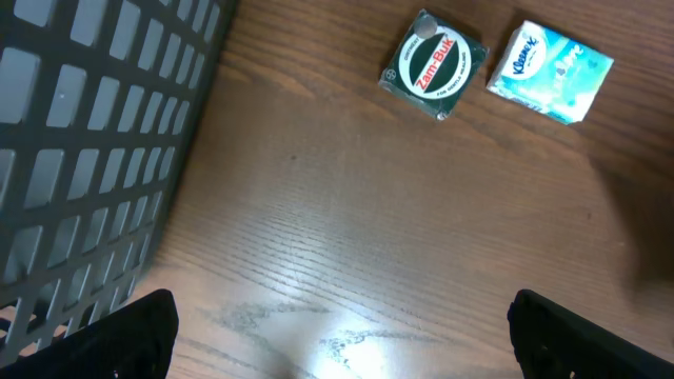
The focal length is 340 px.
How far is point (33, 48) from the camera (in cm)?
11.8
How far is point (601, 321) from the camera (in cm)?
30.3
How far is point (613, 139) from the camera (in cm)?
28.7
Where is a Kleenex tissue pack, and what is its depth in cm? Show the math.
Location: (551, 72)
Edges: (506, 53), (594, 95)
Apparent span = √((594 − 506)² + (95 − 53)²) = 98 px
Physical span ≈ 7.4 cm
Distance from the camera = focal length × physical span / apparent span = 340 × 7.4 / 98 = 25.7 cm
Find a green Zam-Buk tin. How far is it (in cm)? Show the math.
Location: (438, 58)
Edges: (411, 102), (455, 30)
Apparent span = √((455 − 411)² + (102 − 30)²) = 84 px
Physical span ≈ 6.2 cm
Distance from the camera = focal length × physical span / apparent span = 340 × 6.2 / 84 = 25.1 cm
